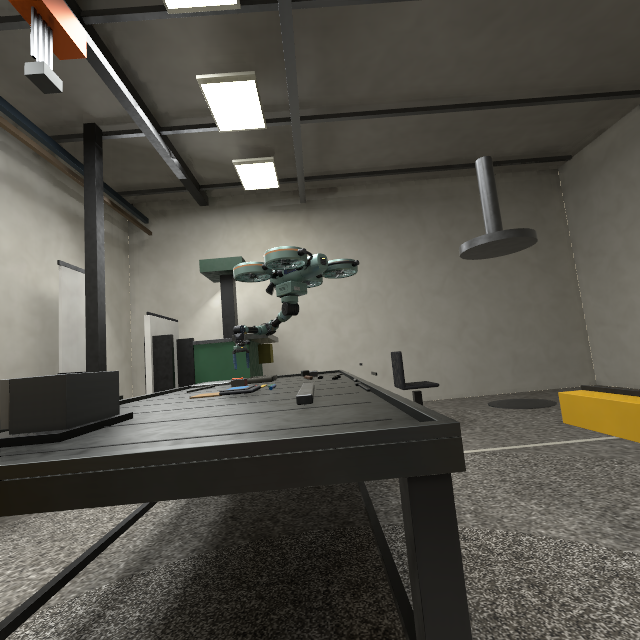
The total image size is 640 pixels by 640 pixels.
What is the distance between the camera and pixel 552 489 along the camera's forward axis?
7.352ft

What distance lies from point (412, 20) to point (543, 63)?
202.2 centimetres

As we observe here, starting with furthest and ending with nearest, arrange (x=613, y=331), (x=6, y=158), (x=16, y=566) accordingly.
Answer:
(x=613, y=331)
(x=6, y=158)
(x=16, y=566)

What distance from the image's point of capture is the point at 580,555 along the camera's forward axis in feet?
5.068

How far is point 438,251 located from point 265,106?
4169mm

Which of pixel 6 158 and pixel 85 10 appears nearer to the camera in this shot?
pixel 85 10

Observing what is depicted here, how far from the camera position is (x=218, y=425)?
36.79 inches

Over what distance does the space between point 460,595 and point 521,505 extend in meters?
1.896

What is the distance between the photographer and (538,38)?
398.4 cm

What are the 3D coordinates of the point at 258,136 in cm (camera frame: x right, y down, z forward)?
(-95.6, -285.3, 525.3)

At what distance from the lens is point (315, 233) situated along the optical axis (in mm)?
6908

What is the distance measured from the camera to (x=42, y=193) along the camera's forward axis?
4.706 metres

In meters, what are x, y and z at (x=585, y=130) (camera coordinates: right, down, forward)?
(4.608, -3.289, 5.864)

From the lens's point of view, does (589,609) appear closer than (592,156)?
Yes

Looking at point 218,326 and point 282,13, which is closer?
point 282,13

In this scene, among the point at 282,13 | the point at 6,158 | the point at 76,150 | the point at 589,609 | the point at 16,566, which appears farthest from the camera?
the point at 76,150

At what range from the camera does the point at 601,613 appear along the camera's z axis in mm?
1215

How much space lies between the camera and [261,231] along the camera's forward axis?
271.82 inches

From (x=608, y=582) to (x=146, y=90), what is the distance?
5.879 m

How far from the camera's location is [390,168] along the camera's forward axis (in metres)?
6.512

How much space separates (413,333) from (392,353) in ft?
7.122

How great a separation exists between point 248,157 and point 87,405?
18.482 ft

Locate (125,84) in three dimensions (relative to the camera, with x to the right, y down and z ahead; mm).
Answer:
(-2237, -2708, 3886)
